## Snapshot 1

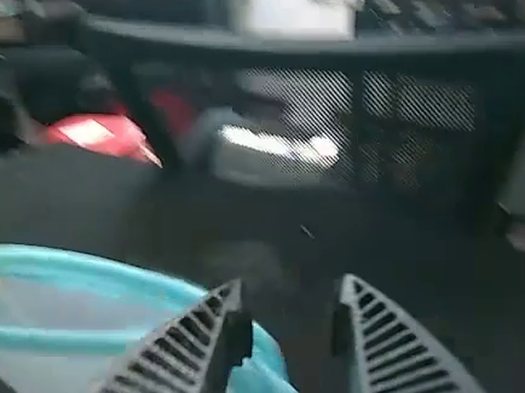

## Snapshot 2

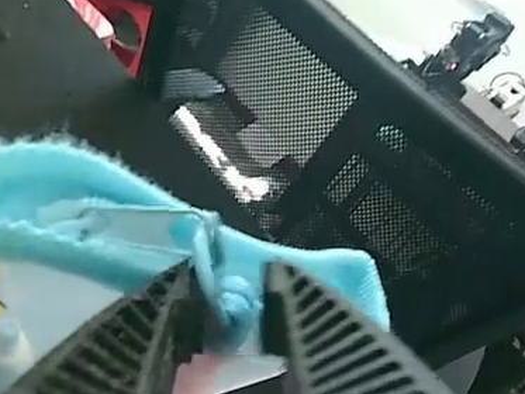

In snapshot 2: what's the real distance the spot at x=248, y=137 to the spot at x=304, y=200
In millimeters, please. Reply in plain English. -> The spot at x=304, y=200 lies at a distance from the spot at x=248, y=137 of about 77 millimetres.
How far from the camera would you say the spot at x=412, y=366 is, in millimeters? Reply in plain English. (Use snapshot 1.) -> Along the camera's viewing axis, the spot at x=412, y=366 is 96 millimetres out.
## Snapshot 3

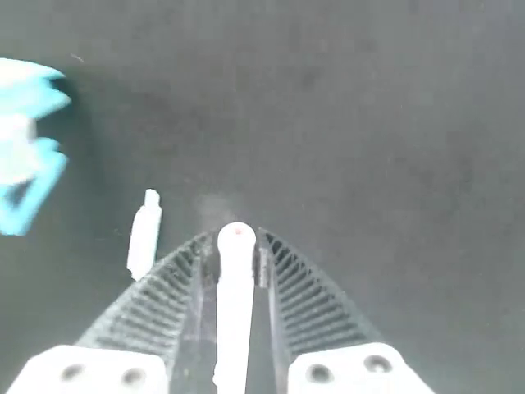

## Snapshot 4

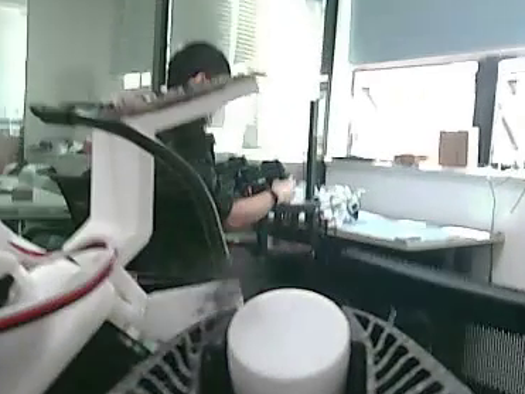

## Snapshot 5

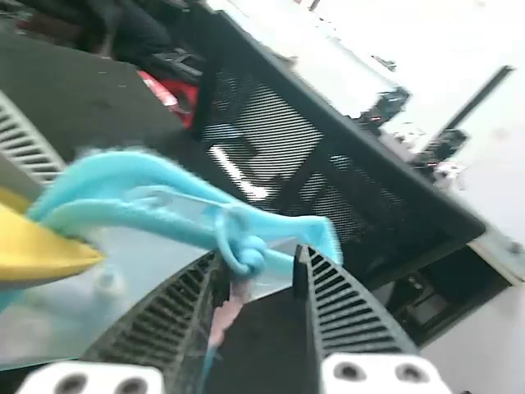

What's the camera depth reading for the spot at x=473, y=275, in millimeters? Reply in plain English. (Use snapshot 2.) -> The camera is separated from the spot at x=473, y=275 by 489 millimetres.
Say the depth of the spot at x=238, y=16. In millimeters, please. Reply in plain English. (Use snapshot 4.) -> Along the camera's viewing axis, the spot at x=238, y=16 is 3177 millimetres out.
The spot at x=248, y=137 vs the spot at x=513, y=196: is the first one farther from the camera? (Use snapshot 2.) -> Yep
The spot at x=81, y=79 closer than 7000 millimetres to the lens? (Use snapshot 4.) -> Yep
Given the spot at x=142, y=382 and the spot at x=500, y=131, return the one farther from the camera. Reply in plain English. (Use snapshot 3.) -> From the camera's viewpoint, the farther of the spot at x=142, y=382 and the spot at x=500, y=131 is the spot at x=500, y=131.
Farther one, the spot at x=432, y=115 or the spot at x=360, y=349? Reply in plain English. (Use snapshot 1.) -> In terms of distance to the camera, between the spot at x=432, y=115 and the spot at x=360, y=349 the larger belongs to the spot at x=432, y=115.
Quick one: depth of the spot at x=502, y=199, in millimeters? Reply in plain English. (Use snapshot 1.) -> In camera coordinates, the spot at x=502, y=199 has a depth of 503 millimetres.
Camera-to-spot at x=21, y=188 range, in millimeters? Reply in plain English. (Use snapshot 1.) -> The spot at x=21, y=188 has a depth from the camera of 648 millimetres.
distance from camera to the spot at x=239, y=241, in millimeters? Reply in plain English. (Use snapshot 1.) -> In camera coordinates, the spot at x=239, y=241 has a depth of 521 millimetres.
